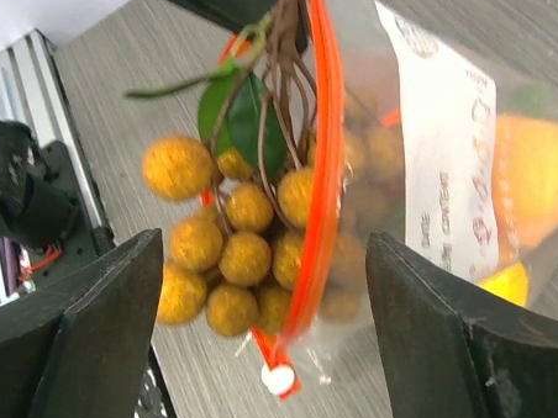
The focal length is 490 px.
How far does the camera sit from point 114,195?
0.485 m

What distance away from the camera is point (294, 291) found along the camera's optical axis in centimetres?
19.9

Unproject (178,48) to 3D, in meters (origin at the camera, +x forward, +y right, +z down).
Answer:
(0.537, -0.114, -0.182)

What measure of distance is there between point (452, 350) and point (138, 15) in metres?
0.599

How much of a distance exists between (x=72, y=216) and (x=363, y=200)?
0.361 meters

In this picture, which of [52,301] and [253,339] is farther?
[253,339]

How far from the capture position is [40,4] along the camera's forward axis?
619 mm

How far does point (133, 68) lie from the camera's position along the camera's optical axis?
1.799 ft

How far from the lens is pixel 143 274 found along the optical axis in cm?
12.9

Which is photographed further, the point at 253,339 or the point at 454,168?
the point at 253,339

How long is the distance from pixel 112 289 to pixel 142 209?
1.234 feet

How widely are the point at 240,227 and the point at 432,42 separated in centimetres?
11.8

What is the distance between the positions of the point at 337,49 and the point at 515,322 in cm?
12.7

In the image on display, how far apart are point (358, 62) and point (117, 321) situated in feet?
0.452

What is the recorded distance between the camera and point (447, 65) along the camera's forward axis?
0.687ft

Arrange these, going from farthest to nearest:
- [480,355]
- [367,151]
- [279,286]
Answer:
[279,286] → [367,151] → [480,355]

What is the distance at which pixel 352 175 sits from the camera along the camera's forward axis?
0.187 meters

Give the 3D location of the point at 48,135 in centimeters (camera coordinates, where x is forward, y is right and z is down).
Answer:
(54.7, -26.5, -8.5)

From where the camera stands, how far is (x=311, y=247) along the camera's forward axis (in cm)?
18.4

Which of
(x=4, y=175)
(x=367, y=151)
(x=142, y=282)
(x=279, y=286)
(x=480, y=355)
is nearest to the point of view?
(x=480, y=355)

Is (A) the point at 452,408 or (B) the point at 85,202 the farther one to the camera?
(B) the point at 85,202

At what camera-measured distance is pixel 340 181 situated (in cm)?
17.8

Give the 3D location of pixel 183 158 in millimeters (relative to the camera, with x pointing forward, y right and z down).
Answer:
(189, -38, -20)
